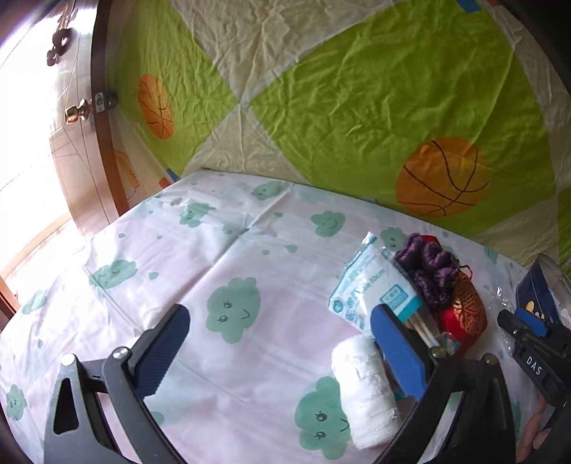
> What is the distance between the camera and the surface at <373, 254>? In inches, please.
6.3 inches
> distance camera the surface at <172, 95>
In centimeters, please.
31.5 centimeters
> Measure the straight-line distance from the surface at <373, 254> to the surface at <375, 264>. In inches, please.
0.4 inches
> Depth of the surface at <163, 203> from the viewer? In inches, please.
12.5 inches
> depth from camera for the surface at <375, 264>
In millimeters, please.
156 millimeters
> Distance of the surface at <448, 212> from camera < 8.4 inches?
no
